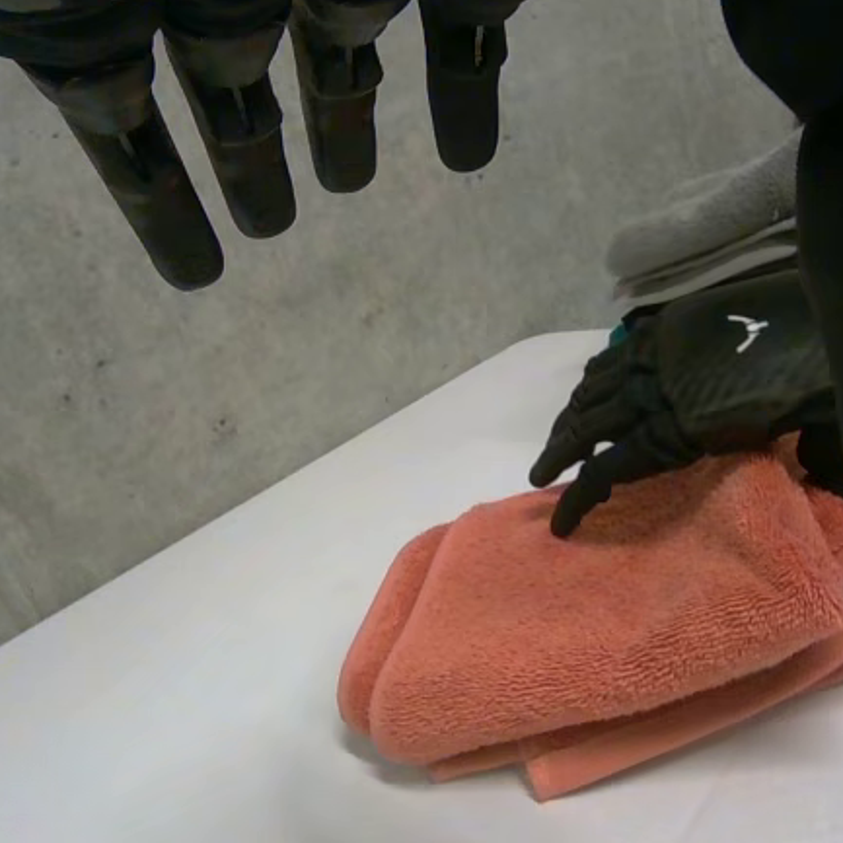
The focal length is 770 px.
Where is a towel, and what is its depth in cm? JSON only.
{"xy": [643, 618], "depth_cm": 28.8}
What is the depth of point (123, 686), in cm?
46.6
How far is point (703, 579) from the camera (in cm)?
28.3
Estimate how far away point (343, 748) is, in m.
0.352
